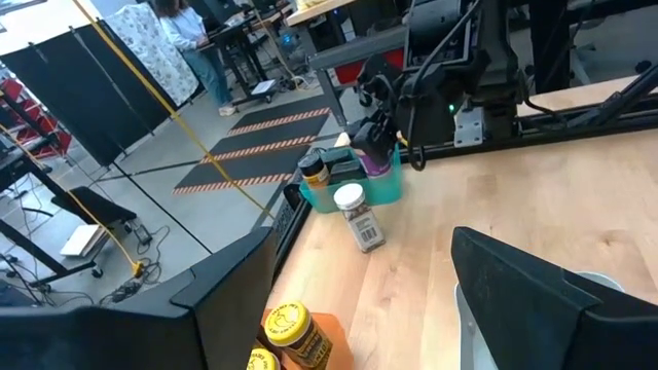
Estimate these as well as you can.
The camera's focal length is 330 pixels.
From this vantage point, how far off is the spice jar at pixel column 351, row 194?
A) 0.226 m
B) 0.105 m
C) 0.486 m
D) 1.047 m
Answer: C)
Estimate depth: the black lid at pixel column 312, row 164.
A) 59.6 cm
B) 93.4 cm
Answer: A)
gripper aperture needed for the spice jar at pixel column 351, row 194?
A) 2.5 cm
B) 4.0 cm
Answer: B)
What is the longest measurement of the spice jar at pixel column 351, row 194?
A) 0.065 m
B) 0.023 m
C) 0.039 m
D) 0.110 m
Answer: D)
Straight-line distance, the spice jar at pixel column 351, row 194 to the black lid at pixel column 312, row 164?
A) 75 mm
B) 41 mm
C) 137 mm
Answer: C)
